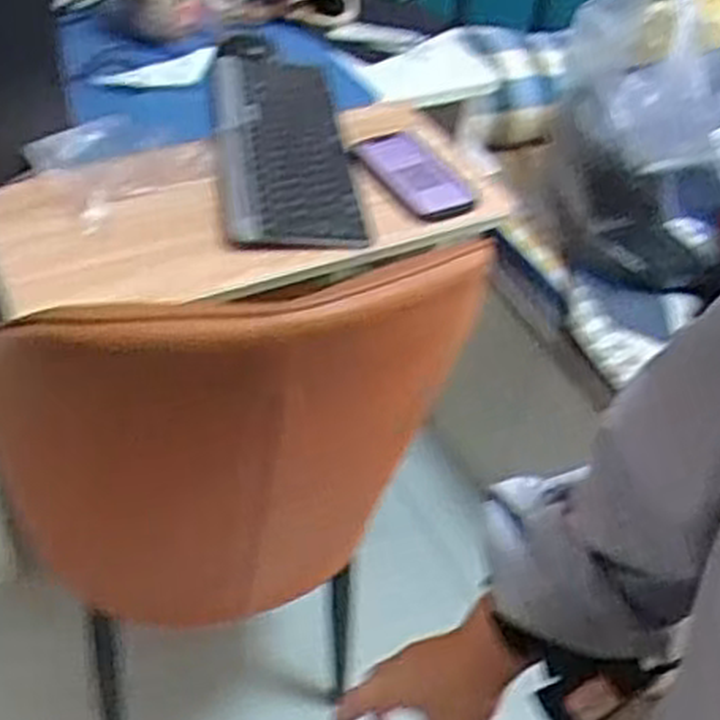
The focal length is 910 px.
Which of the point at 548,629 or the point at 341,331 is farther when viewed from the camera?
the point at 341,331

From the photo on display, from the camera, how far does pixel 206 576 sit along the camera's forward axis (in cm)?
91.7

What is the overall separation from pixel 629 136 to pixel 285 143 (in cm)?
49.1

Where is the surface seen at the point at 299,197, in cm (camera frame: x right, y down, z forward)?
(-6.2, -16.9, 93.1)

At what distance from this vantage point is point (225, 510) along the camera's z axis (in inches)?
31.76

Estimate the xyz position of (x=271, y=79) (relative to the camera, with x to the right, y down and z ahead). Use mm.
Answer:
(-111, -352, 1116)

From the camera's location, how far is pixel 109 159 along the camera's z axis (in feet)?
3.22

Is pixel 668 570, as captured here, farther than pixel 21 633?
No

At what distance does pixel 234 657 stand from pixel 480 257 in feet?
2.99

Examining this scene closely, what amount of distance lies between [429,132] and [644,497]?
2.320 feet

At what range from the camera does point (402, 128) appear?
3.480 feet

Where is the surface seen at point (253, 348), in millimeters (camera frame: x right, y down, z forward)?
(-72, -8, 612)

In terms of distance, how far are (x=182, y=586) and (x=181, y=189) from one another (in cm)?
40.9

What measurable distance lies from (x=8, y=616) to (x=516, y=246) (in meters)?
1.02

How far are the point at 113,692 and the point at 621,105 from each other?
1.08 m

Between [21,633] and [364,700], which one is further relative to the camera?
[21,633]

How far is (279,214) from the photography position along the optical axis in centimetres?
90.8

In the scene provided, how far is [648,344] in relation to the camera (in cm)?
127.3

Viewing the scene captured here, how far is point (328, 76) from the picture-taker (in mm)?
1153

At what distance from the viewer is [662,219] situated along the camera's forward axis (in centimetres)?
127.1

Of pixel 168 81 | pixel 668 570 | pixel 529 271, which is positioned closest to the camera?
pixel 668 570

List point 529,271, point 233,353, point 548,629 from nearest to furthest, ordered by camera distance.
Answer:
point 548,629, point 233,353, point 529,271

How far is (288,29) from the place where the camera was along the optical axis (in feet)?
4.01
